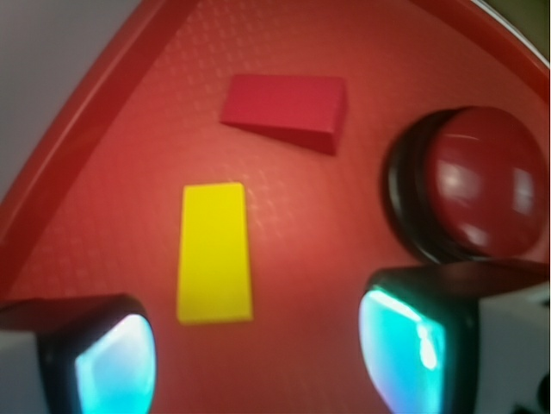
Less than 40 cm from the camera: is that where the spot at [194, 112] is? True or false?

True.

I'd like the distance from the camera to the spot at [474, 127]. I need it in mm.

121 mm.

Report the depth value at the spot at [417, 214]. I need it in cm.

12.8 cm.

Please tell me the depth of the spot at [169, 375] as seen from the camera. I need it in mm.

130 mm.

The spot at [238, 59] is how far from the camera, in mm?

151 mm.

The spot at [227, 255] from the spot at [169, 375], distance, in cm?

6.6 cm.

